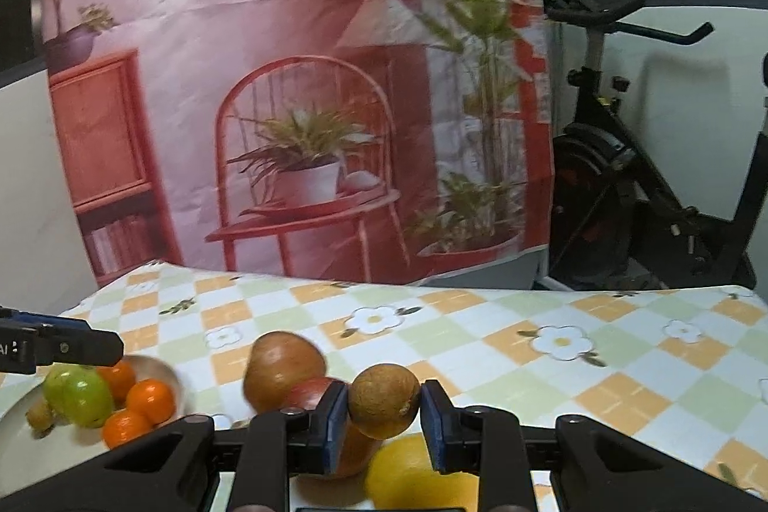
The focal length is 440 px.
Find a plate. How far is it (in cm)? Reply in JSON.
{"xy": [30, 453], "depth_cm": 25.6}
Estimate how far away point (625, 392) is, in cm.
28.0
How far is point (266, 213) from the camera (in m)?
0.934
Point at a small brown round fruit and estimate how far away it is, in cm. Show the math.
Location: (385, 392)
Endpoints: (381, 439), (386, 363)
Apparent size = √((386 − 381)² + (439 − 363)²) = 76 px
Physical size ≈ 2.5 cm
Distance from the camera = focal length × physical size / apparent size = 440 × 2.5 / 76 = 14.5 cm
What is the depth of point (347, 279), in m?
1.066
